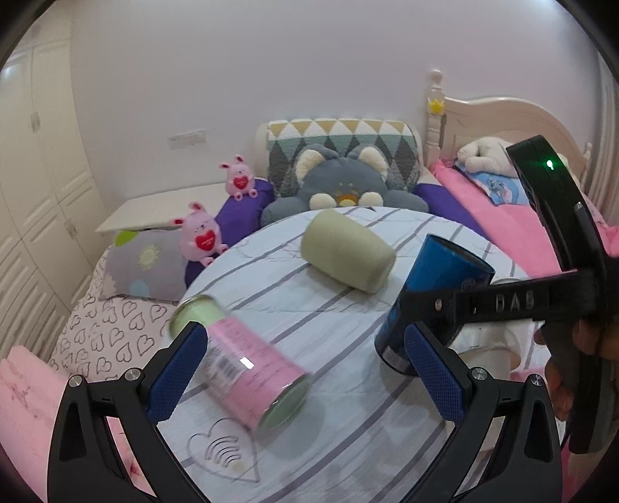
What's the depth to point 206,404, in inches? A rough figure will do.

7

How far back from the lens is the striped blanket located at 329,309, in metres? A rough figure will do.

0.27

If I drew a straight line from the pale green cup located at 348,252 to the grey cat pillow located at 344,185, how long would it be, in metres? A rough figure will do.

0.64

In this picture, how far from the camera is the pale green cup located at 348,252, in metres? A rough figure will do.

0.27

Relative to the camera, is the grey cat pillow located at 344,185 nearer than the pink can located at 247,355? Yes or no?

no

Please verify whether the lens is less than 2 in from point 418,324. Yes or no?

no

